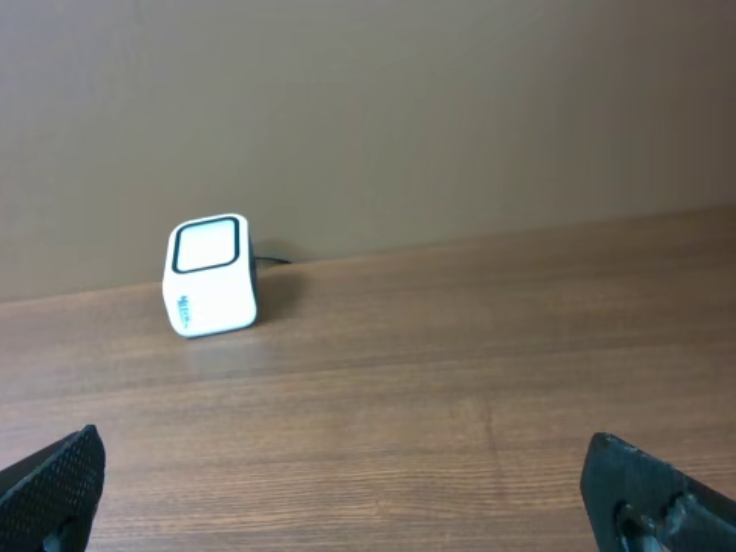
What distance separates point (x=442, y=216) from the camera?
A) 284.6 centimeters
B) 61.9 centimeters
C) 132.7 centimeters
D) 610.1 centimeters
B)
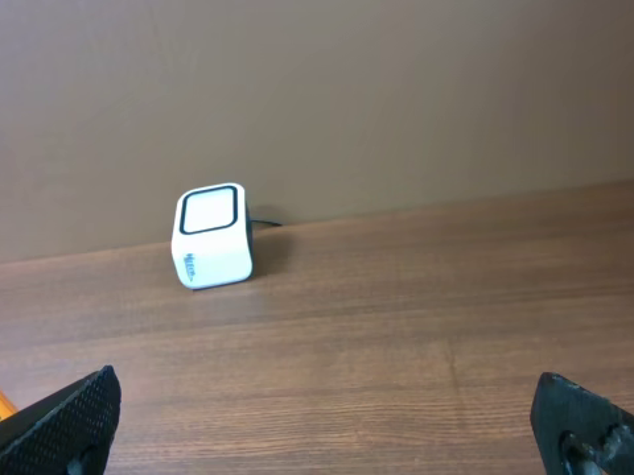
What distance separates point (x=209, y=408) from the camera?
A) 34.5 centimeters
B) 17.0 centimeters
A)
